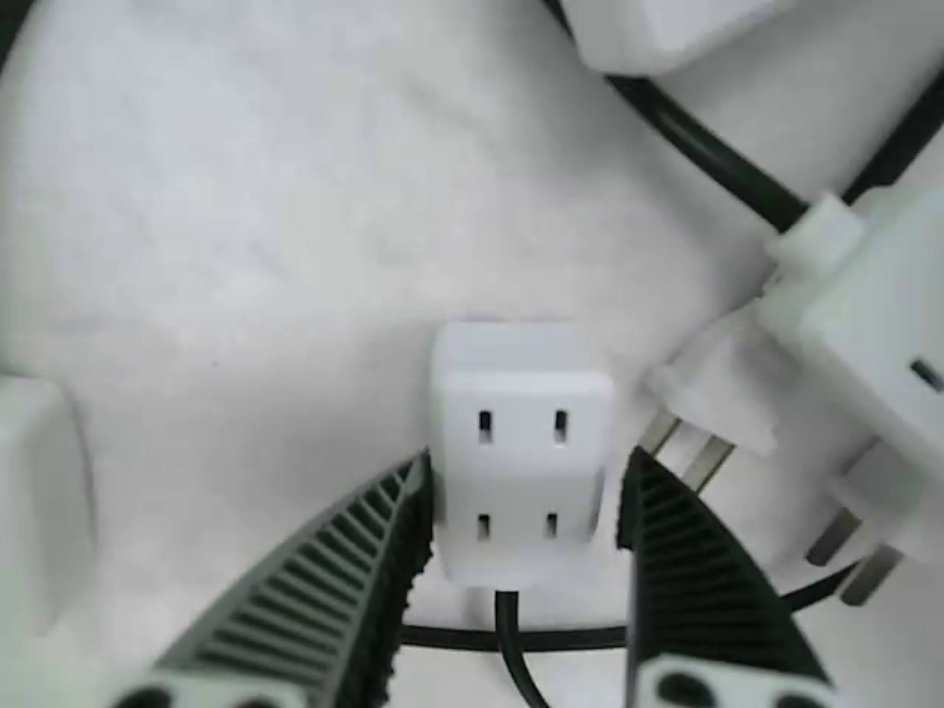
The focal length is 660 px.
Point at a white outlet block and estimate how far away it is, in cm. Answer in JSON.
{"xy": [519, 428], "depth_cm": 10.8}
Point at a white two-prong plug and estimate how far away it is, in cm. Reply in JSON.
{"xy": [726, 381], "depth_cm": 12.3}
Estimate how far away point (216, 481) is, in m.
0.14
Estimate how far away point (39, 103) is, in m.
0.11
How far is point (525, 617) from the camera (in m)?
0.16
